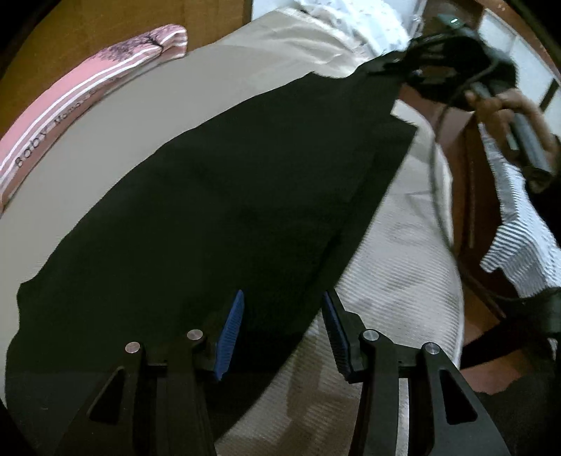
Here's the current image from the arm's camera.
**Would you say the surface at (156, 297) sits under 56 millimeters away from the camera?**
No

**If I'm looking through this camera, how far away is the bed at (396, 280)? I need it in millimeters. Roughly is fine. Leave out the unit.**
145

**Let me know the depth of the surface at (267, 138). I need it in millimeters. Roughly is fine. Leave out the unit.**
194

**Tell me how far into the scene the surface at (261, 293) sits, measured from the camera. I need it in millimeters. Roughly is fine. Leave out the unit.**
130

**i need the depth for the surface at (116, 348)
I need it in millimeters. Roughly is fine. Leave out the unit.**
102

